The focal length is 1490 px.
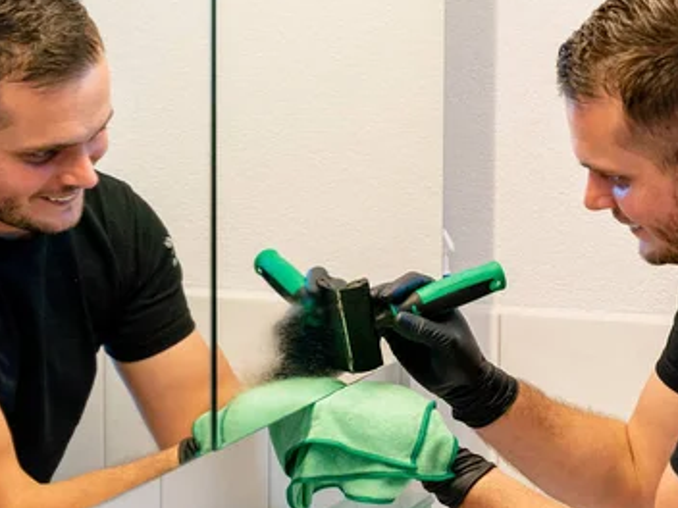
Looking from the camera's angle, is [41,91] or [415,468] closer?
[41,91]

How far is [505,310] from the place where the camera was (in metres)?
2.14

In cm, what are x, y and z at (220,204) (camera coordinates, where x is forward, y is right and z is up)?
(136, -11, 4)

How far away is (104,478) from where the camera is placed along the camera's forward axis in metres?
1.22

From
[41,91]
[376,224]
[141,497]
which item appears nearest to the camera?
[41,91]

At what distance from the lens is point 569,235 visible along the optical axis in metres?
2.11

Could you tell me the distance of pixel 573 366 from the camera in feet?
6.94

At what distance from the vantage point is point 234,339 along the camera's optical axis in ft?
4.63

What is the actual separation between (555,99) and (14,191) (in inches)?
46.6

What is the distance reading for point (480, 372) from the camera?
1.68 meters

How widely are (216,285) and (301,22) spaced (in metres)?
0.34

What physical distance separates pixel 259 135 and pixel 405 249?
479mm

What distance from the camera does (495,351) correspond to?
215cm

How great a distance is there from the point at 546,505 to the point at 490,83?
749 millimetres

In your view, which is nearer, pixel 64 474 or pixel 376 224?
pixel 64 474

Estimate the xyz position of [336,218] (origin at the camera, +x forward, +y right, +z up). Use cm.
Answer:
(166, 0, 4)

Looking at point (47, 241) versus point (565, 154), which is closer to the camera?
point (47, 241)

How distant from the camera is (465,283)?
1.58 meters

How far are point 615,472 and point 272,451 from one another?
1.41ft

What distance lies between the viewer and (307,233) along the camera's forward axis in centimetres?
158

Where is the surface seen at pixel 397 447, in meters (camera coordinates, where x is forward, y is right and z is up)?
(1.54, 0.06, -0.20)

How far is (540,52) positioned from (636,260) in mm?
321

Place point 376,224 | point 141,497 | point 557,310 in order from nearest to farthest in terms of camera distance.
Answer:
point 141,497 → point 376,224 → point 557,310
